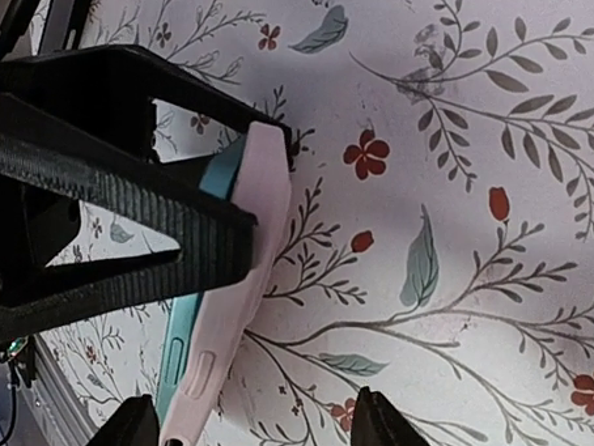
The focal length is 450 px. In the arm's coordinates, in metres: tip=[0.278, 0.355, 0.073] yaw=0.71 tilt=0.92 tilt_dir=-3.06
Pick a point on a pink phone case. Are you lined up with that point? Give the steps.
Pink phone case: at (263, 183)
Going straight down, the gripper lands at: (393, 348)
Gap right in the picture ≈ 0.000 m
Gap up in the picture ≈ 0.054 m
Picture right, in the arm's axes = (cos(yaw), sin(yaw)) = (cos(0.71), sin(0.71)) = (0.758, 0.652)
Picture up, in the arm's axes = (-sin(yaw), cos(yaw)) = (-0.652, 0.758)
Move = gap right · picture right + gap up · picture up = 0.000 · (0.758, 0.652) + 0.054 · (-0.652, 0.758) = (-0.035, 0.041) m
Goal = tip + move = (0.278, 0.355) + (-0.035, 0.041) = (0.243, 0.396) m
Distance to move = √((-0.035)² + 0.041²) = 0.054 m
Lined up (within 0.02 m)? 0.054 ≥ 0.02, so no
